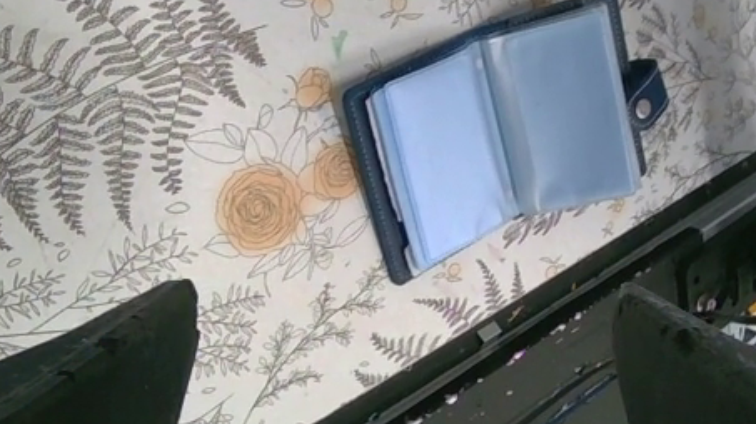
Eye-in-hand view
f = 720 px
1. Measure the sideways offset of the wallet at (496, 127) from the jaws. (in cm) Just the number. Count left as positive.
-4.6
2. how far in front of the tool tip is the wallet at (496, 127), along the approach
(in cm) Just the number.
18.4
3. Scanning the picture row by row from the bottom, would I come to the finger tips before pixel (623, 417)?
no
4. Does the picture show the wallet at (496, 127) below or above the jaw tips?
above
